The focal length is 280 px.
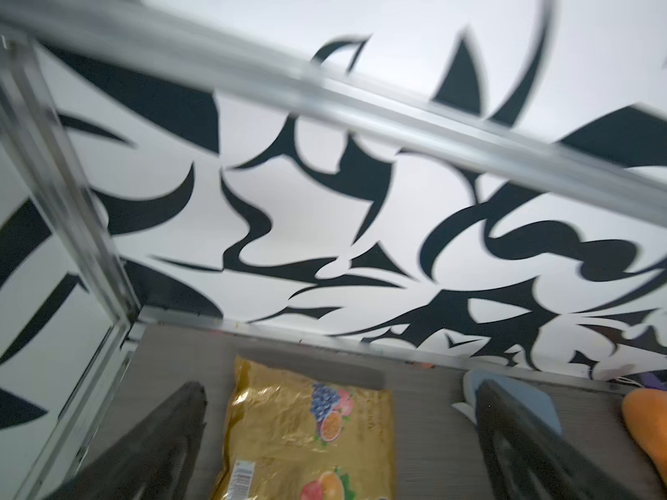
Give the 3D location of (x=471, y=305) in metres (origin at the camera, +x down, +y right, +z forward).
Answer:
(0.086, 0.231, 0.470)

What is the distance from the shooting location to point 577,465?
0.204ft

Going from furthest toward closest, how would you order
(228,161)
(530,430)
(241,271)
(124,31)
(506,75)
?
(241,271)
(228,161)
(506,75)
(124,31)
(530,430)

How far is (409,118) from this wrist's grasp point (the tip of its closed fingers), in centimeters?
20.6

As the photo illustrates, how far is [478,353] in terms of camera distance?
59.3 centimetres

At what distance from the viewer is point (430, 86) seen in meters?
0.228

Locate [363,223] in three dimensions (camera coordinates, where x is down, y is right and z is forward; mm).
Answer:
(-31, 37, 341)

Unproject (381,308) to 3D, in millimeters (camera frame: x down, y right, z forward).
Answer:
(93, 82, 480)

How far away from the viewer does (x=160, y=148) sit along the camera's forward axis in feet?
0.891

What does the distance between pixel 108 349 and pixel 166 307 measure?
0.093m

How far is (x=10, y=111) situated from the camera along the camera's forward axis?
0.227m

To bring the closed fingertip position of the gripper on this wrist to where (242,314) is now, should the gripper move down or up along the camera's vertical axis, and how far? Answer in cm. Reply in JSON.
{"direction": "down", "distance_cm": 5.9}

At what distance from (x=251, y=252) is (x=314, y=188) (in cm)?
13.6

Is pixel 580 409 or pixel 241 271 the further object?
pixel 580 409

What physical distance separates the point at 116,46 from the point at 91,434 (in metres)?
0.428

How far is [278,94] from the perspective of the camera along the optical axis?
0.210 m

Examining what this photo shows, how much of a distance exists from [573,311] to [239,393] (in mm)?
557

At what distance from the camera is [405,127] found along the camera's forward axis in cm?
22.8

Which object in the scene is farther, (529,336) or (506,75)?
(529,336)

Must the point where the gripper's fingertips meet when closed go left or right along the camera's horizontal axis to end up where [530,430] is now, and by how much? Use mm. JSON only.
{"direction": "right", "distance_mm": 49}

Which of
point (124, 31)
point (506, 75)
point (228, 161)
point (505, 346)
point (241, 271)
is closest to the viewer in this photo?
point (124, 31)

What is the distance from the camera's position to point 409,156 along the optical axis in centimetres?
27.4

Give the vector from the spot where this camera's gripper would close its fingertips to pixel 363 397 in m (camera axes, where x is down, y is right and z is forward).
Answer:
(0.161, 0.045, 0.334)

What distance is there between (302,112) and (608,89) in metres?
0.251

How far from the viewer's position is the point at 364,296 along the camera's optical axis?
0.457 meters

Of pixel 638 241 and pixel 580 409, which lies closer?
pixel 638 241

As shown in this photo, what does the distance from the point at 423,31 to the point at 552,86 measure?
0.388 ft
